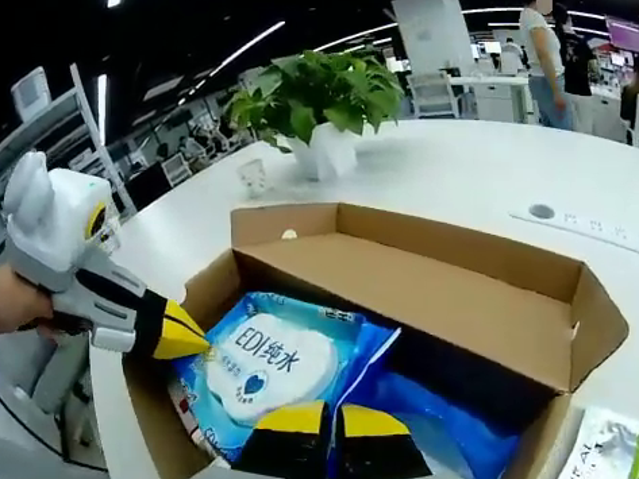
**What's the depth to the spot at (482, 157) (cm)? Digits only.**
52.3

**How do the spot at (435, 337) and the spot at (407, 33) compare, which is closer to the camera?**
spot at (435, 337)

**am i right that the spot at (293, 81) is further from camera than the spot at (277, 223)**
Yes

